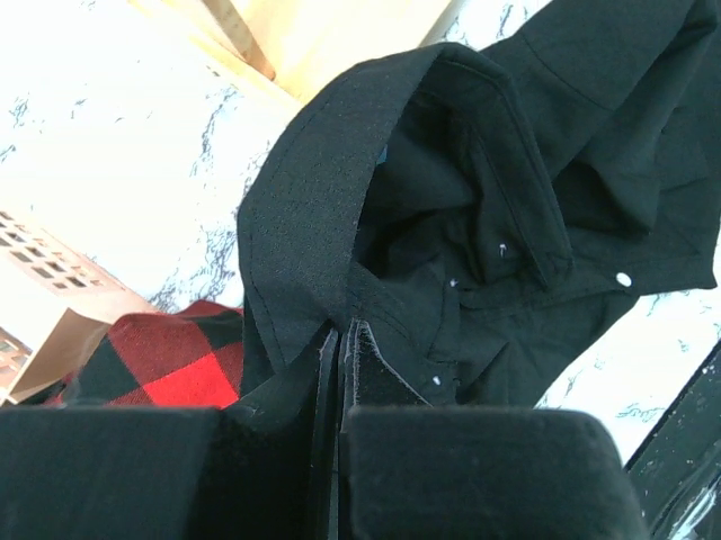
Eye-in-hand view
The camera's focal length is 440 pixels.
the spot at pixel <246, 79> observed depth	33.2 cm
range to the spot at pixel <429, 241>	31.4 cm
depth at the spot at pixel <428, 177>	25.3 cm
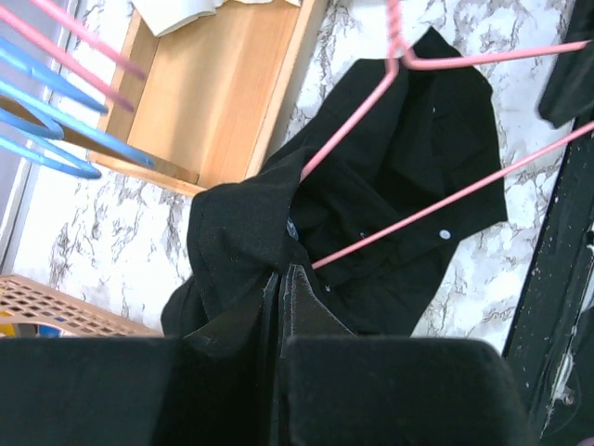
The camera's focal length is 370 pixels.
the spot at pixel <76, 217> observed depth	54.4 cm
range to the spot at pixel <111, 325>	49.6 cm
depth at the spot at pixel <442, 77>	43.9 cm
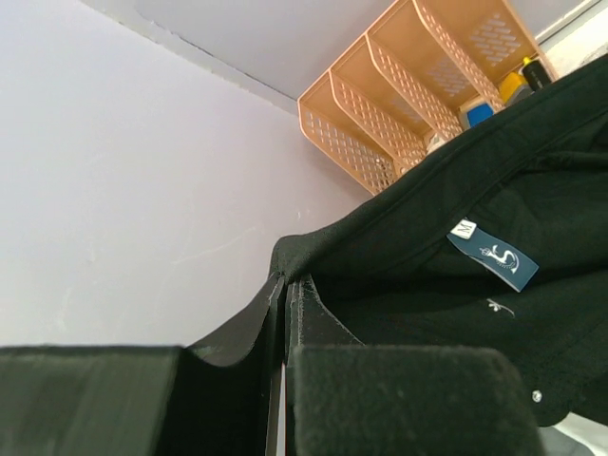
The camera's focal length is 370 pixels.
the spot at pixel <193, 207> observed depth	47.1 cm
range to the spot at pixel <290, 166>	64.2 cm
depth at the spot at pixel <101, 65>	48.7 cm
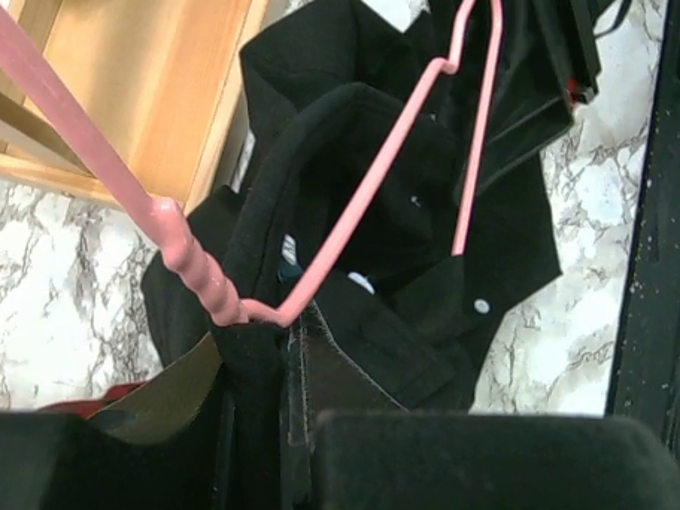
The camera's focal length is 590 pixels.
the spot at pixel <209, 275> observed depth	10.2 cm
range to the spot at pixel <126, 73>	53.8 cm
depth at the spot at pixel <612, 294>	49.9 cm
